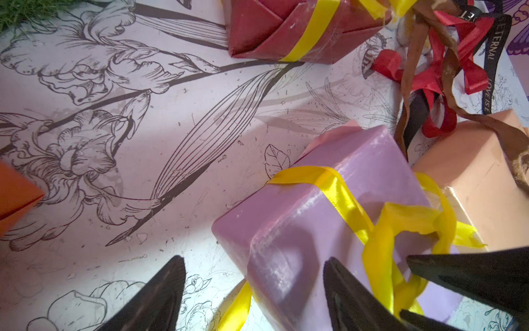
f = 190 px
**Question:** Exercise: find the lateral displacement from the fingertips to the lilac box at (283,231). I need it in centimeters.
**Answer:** right: 1.5 centimetres

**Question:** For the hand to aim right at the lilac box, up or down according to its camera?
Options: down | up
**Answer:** up

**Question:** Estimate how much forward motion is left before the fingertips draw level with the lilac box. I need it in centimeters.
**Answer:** 1.0 centimetres

